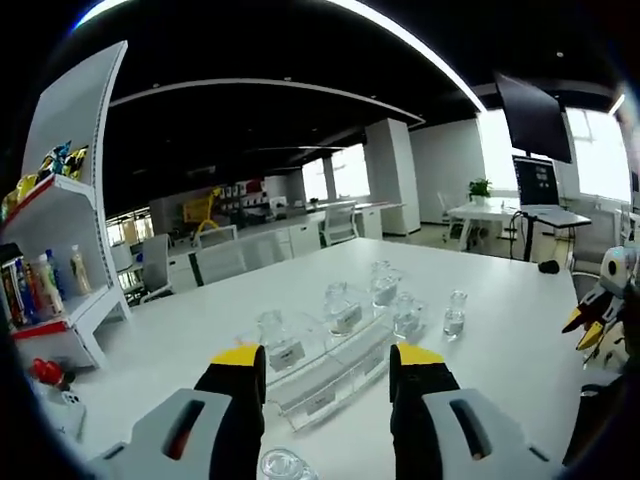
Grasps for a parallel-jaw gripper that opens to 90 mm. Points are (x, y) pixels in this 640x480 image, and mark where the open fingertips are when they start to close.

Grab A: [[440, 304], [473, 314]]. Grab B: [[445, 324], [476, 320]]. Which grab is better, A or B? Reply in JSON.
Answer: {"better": "A", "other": "misses"}

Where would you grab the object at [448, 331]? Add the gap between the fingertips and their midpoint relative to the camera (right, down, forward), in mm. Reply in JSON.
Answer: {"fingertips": [[442, 308], [469, 311]], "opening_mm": 57, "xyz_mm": [252, 130, 341]}

